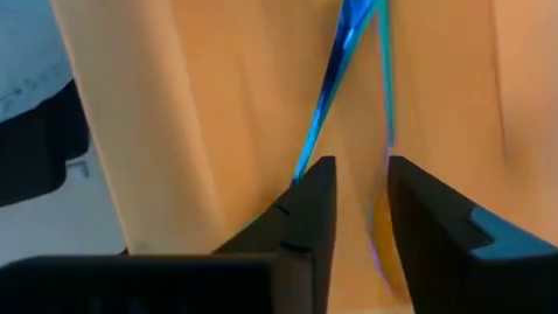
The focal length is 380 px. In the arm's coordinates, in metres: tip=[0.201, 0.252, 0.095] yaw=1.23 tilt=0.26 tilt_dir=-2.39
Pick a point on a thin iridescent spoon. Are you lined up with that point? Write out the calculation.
Thin iridescent spoon: at (384, 33)
Spot straight below the gripper: (398, 106)
Error right in the image ≈ -0.008 m
Error up in the image ≈ 0.037 m
Image right, in the arm's axes = (cos(yaw), sin(yaw)) = (cos(1.23), sin(1.23)) = (0.334, 0.942)
Image up, in the arm's axes = (-sin(yaw), cos(yaw)) = (-0.942, 0.334)
Move = error right × image right + error up × image up = -0.008 × (0.334, 0.942) + 0.037 × (-0.942, 0.334) = (-0.038, 0.005) m
New position = tip + move = (0.201, 0.252) + (-0.038, 0.005) = (0.163, 0.257) m
Distance to move = √((-0.038)² + 0.005²) = 0.038 m
Lined up (within 0.02 m)? 0.038 ≥ 0.02, so no
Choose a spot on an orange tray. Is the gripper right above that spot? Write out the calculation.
Orange tray: at (196, 79)
Spot straight below the gripper: (398, 106)
Error right in the image ≈ -0.109 m
Error up in the image ≈ 0.012 m
Image right, in the arm's axes = (cos(yaw), sin(yaw)) = (cos(1.23), sin(1.23)) = (0.334, 0.942)
Image up, in the arm's axes = (-sin(yaw), cos(yaw)) = (-0.942, 0.334)
Move = error right × image right + error up × image up = -0.109 × (0.334, 0.942) + 0.012 × (-0.942, 0.334) = (-0.048, -0.099) m
New position = tip + move = (0.201, 0.252) + (-0.048, -0.099) = (0.153, 0.153) m
Distance to move = √((-0.048)² + (-0.099)²) = 0.110 m
Lined up (within 0.02 m)? 0.110 ≥ 0.02, so no
